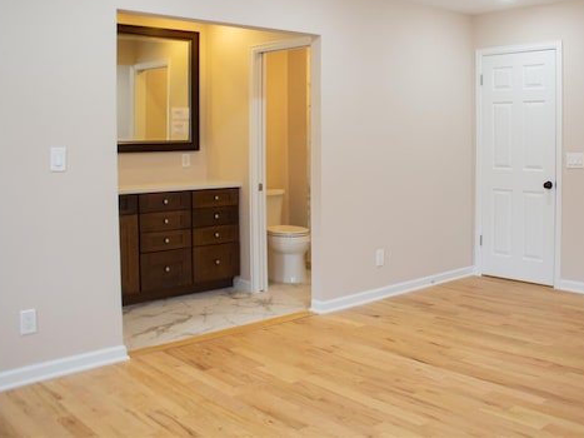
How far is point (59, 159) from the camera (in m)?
3.559
